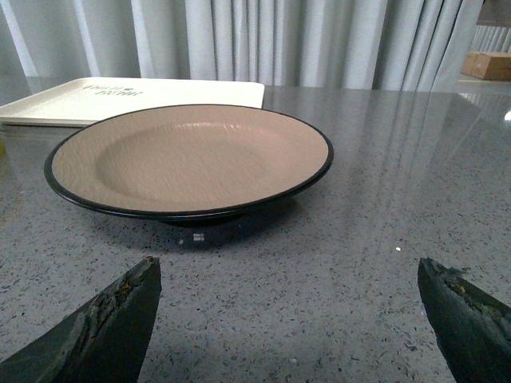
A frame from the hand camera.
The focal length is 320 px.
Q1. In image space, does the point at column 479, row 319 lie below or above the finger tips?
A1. Below.

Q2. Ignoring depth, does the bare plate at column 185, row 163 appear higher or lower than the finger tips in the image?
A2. Higher.

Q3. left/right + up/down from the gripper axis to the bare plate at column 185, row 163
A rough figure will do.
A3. 0.07 m left and 0.05 m down.

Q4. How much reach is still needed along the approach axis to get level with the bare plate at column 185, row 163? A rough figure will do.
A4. 0.20 m.

